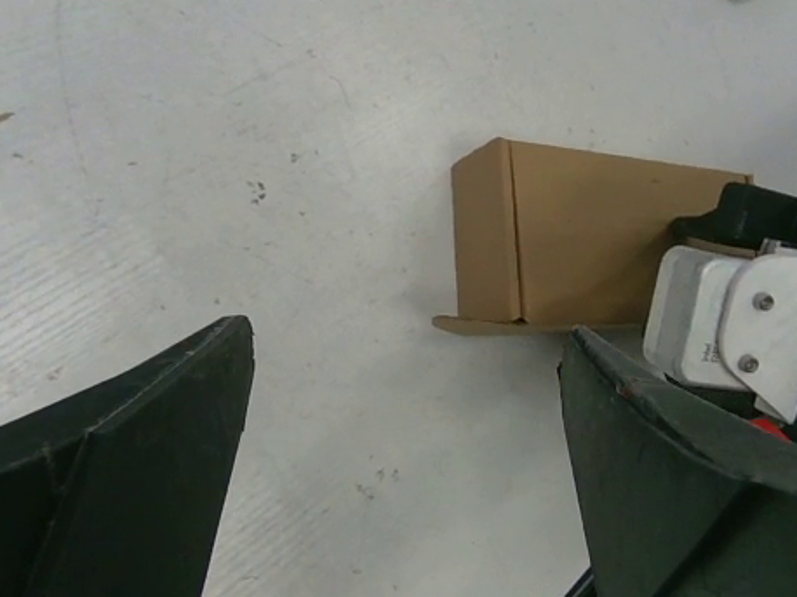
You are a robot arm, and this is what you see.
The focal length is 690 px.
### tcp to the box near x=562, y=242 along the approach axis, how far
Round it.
14 cm

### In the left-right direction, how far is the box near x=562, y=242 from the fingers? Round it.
7 cm right

